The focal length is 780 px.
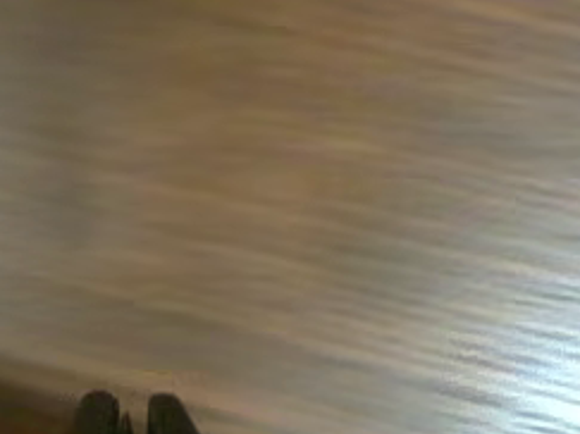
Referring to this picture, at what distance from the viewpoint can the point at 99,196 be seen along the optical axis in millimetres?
113

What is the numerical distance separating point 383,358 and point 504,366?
1.7cm

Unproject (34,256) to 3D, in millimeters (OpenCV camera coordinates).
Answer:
(-39, 6, 116)

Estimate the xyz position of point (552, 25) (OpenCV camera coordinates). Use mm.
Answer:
(32, -24, 104)

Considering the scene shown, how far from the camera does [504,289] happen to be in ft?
0.386

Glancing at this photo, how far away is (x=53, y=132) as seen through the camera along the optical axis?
0.358ft

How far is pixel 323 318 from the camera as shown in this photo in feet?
0.392

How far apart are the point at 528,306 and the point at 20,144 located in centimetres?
7.6

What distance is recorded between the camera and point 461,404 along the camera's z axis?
12.5 centimetres

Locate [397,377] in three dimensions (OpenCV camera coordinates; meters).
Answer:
(0.015, 0.024, 0.123)

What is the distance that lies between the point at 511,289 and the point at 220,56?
0.171ft

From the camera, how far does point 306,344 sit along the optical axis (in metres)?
0.121

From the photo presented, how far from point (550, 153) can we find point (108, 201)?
6.1 centimetres

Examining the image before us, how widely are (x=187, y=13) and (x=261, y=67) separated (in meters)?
0.013

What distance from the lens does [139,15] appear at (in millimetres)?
103

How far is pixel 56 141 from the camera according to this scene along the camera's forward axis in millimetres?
110

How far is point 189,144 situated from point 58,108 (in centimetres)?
2.0

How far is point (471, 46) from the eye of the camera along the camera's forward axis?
0.105 metres
